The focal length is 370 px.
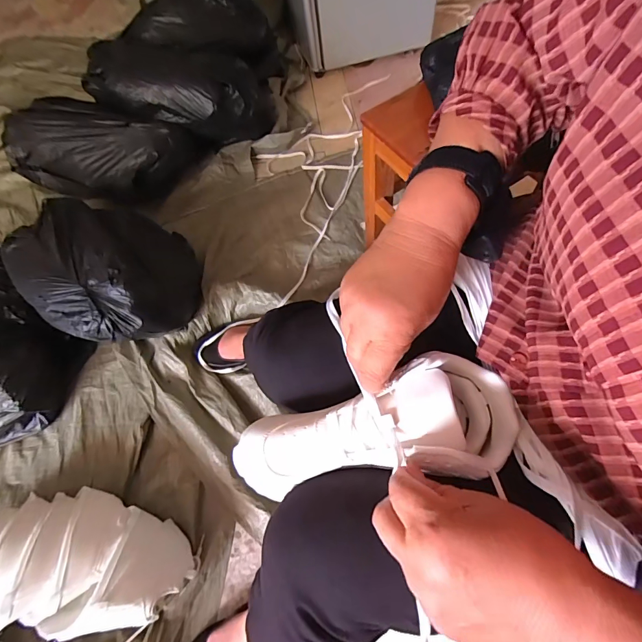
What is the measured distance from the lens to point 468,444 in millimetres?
338

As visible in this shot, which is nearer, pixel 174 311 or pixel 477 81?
pixel 477 81

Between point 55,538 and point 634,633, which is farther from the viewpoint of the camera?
point 55,538

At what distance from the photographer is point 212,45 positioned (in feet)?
3.66

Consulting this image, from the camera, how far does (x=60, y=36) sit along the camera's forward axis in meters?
1.55

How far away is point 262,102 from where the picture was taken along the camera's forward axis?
1.00m

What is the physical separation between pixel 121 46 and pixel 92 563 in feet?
4.00

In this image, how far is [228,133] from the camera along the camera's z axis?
105.1 cm

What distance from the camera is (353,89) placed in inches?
50.79

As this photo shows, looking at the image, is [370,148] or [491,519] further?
[370,148]

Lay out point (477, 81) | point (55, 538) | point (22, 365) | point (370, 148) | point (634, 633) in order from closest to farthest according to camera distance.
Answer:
point (634, 633), point (477, 81), point (370, 148), point (55, 538), point (22, 365)

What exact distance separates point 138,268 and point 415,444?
0.63 metres

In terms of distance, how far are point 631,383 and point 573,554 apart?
102mm

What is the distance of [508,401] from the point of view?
0.31 meters

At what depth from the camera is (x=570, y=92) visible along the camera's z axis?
26.9 cm

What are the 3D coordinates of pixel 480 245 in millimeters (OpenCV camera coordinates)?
(140, -67, 312)

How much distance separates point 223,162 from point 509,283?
103.8cm

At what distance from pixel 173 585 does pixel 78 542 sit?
0.17 metres

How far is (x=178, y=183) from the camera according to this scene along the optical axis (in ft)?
3.58

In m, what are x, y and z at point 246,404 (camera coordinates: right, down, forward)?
(-0.157, 0.174, 0.809)

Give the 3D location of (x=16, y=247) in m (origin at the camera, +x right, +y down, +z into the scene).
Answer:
(-0.662, -0.165, 0.822)

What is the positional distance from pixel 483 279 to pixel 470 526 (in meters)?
0.22

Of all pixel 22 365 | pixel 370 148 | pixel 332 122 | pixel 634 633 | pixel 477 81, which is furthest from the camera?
pixel 332 122
